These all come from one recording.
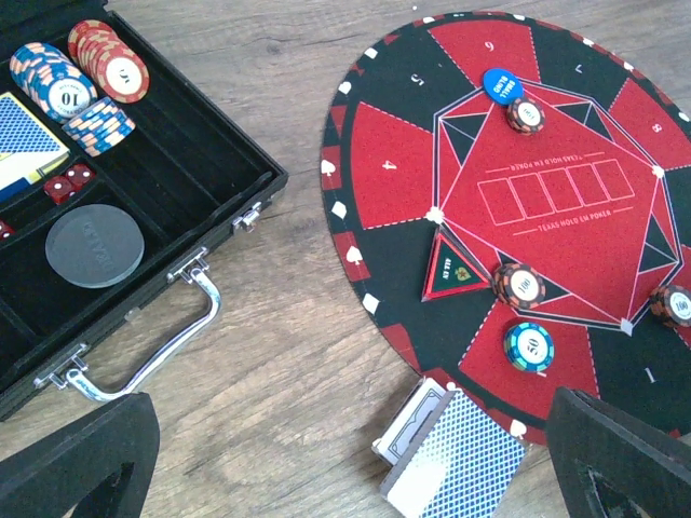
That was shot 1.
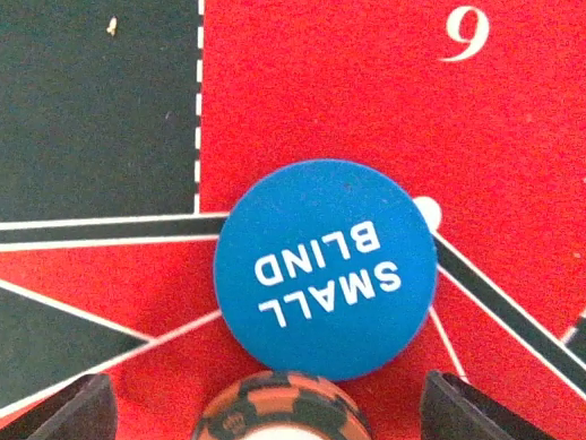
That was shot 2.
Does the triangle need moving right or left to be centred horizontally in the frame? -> right
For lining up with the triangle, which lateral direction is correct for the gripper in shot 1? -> right
